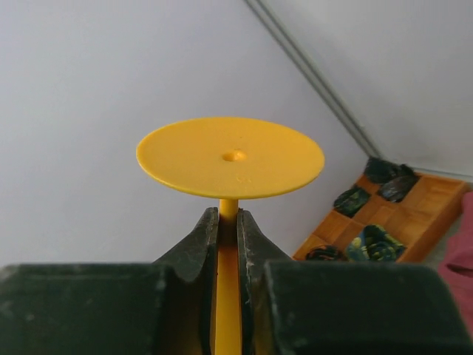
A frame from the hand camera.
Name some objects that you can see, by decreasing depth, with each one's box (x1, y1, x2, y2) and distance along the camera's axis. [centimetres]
- wooden compartment box: [293, 174, 470, 262], 61.6 cm
- pink cloth: [438, 192, 473, 335], 47.8 cm

